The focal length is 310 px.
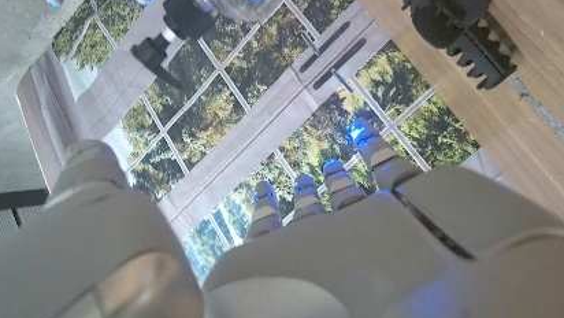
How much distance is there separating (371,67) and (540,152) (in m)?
0.305

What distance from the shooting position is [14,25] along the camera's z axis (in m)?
0.858

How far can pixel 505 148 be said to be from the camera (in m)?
0.371

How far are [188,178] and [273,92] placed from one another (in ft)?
0.856

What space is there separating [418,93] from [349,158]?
0.156 meters

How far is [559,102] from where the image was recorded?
0.206m

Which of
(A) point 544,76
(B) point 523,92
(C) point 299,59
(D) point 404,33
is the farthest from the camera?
(C) point 299,59

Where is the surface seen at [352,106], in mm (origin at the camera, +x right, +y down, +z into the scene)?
(132, -91, 556)

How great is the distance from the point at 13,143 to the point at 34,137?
0.444 meters

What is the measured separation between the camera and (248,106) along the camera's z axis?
0.641 m

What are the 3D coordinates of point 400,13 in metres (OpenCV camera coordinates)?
(0.157, -0.178, 0.387)

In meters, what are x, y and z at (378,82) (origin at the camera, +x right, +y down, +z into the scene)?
(0.175, -0.127, 0.538)

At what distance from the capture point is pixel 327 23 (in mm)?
576

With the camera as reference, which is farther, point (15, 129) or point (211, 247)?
point (15, 129)

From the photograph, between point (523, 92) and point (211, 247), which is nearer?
point (523, 92)

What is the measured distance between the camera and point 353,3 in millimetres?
557

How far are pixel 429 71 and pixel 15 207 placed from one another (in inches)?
67.31

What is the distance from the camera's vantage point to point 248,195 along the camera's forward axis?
63.3 centimetres

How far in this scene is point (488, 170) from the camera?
0.471 m

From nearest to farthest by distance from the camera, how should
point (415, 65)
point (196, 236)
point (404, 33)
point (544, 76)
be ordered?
point (544, 76) → point (404, 33) → point (415, 65) → point (196, 236)

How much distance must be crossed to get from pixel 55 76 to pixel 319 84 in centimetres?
78.9

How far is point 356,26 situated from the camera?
0.554 m

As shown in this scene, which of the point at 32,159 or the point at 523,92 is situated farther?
the point at 32,159
